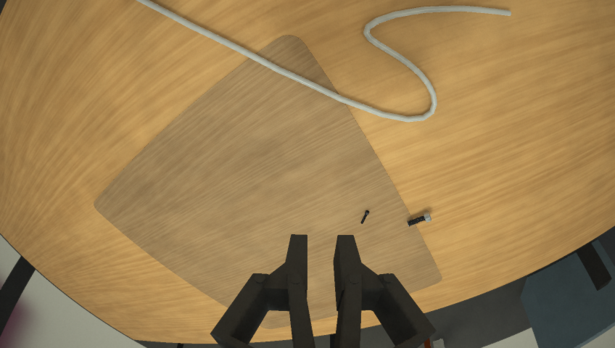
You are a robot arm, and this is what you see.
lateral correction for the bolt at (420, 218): Right.
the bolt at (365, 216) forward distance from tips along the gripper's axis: 4.5 inches.
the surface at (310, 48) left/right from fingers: Left by 0.2 inches.
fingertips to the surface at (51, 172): 15.7 inches.
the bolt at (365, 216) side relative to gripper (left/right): Right.
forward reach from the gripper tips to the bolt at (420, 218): 4.3 inches.
